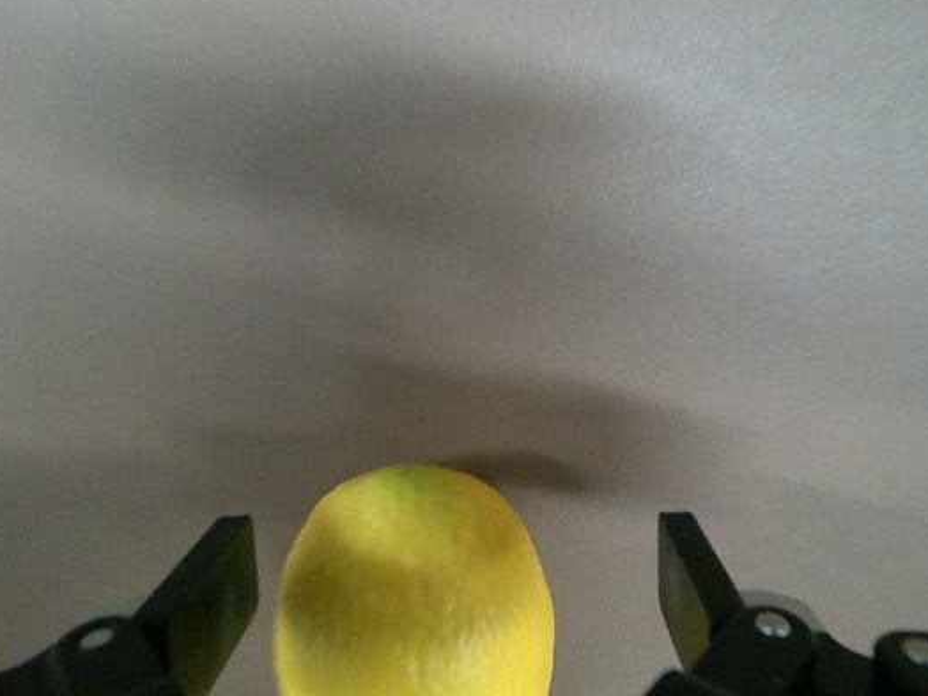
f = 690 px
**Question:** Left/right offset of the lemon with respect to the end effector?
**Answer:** 0.7 cm to the left

